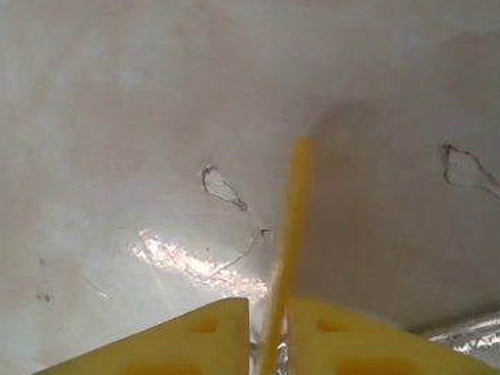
State the lateral offset of the key at (295,221) with respect to the gripper tips. I need it in cm. Leave out the unit. Use signs: + is right. -> 0.6
How far in front of the tool tip does the key at (295,221) sit along the gripper's pointing direction, ignoring sideways offset? I need it in cm. Leave out the unit. -> 2.7
